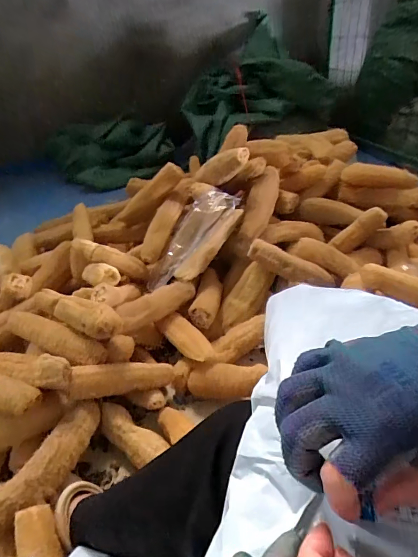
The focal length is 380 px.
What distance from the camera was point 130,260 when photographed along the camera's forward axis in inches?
41.34

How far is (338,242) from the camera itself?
1.12 metres

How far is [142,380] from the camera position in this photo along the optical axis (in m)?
0.80

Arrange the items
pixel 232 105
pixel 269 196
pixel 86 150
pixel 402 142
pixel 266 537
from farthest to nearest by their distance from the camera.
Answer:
1. pixel 86 150
2. pixel 232 105
3. pixel 402 142
4. pixel 269 196
5. pixel 266 537

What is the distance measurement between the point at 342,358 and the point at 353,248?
96.7 cm

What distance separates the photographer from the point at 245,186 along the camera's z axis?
1189 millimetres

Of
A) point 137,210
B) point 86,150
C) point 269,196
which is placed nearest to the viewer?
point 269,196

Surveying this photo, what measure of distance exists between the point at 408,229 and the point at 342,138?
536 mm

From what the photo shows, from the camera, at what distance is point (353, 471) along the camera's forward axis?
0.602 ft

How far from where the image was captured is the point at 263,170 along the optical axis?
3.722ft

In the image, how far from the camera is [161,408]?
824 mm

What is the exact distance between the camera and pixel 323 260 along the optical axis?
100.3cm

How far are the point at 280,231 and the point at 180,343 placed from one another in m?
0.45

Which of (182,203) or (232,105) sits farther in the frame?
(232,105)

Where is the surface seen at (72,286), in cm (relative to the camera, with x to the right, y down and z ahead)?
(-41.1, 2.3, 115.0)

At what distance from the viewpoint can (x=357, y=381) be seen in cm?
20.0

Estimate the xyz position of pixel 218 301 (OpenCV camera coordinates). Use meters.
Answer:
(0.024, 0.058, 0.972)

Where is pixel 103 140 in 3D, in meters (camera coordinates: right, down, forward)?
(-0.698, -0.914, 2.516)

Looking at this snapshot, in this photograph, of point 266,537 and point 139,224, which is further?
point 139,224

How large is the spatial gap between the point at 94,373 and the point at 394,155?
6.317 feet

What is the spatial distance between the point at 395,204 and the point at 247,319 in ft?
2.25

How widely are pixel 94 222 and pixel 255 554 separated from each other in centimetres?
113.3

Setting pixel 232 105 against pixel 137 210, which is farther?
pixel 232 105
